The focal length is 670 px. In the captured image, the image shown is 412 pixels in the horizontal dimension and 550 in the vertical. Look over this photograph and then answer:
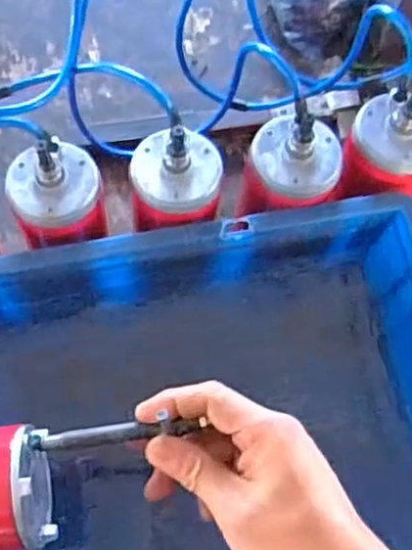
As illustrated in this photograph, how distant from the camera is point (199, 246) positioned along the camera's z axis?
1.765 ft

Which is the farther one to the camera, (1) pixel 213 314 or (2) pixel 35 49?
(2) pixel 35 49

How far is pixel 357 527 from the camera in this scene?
0.38m

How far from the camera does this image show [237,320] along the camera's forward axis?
62.7 cm

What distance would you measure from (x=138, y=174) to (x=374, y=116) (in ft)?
0.66

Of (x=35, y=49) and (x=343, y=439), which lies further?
(x=35, y=49)

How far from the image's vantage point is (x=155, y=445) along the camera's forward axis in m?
0.39

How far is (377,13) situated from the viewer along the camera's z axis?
54.2cm

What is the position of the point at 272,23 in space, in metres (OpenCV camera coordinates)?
(0.078, -0.299, 0.799)

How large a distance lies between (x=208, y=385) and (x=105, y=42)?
1.704 ft

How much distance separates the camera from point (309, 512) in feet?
1.19

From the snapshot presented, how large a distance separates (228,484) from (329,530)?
0.06 m

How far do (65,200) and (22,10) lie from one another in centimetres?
38.9

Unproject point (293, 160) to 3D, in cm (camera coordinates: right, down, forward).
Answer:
(7.0, -9.2, 54.2)

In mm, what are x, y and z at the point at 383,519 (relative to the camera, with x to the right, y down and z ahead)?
(150, 208, 580)

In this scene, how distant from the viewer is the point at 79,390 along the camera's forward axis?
649mm

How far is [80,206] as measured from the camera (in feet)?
1.72

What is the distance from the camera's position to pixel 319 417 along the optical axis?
613 millimetres

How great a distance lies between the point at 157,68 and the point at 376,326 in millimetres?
378

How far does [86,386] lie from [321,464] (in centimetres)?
32.1
